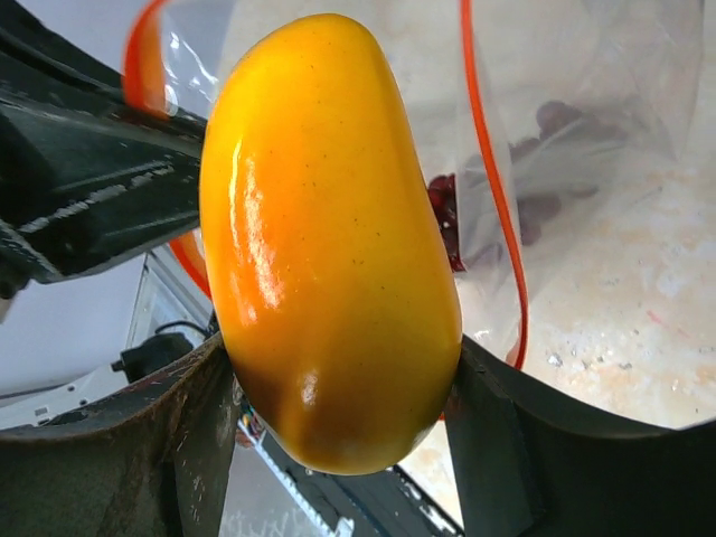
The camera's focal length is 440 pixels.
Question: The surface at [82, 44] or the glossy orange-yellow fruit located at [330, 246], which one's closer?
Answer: the glossy orange-yellow fruit located at [330, 246]

